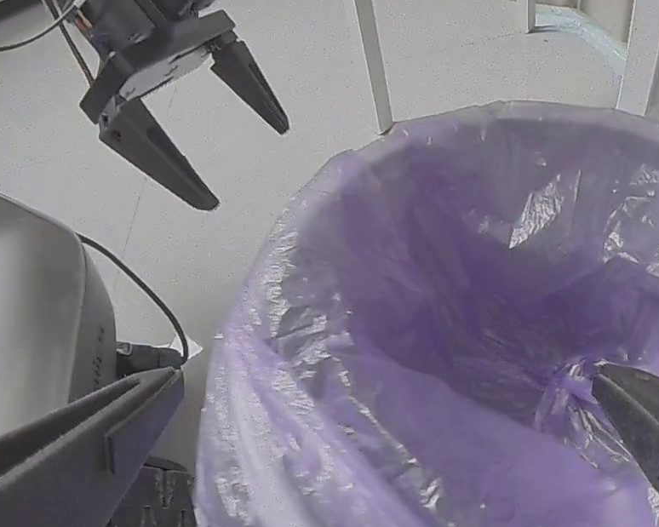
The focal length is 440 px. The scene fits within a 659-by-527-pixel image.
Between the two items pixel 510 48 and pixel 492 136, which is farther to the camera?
pixel 510 48

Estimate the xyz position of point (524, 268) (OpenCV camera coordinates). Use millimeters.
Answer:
(103, 6, 222)

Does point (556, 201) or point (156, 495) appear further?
point (156, 495)

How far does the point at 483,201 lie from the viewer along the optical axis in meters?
0.214

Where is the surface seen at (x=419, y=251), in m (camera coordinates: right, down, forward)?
(0.044, -0.005, 0.218)

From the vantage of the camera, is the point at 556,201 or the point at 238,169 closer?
the point at 556,201

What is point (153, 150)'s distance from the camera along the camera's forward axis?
0.214 m

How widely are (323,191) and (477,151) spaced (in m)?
0.080

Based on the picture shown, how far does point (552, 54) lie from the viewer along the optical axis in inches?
24.25

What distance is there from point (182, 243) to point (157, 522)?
1.131ft

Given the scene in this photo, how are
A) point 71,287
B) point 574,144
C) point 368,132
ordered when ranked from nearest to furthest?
point 574,144
point 71,287
point 368,132

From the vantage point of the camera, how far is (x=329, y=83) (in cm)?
70.8

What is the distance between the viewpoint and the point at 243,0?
111.5 cm

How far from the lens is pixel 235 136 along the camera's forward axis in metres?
0.660

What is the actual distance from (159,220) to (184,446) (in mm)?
303

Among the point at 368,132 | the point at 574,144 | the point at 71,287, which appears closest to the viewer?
the point at 574,144

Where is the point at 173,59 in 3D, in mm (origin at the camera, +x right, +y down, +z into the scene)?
(-91, -110, 225)

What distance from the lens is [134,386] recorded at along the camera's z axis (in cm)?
9.4

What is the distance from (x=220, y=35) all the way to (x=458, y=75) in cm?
50.1

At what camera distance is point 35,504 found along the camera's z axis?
57 millimetres

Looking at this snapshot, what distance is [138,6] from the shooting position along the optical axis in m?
0.203

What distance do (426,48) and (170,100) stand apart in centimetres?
49.9

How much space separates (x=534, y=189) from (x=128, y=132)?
20.8 cm
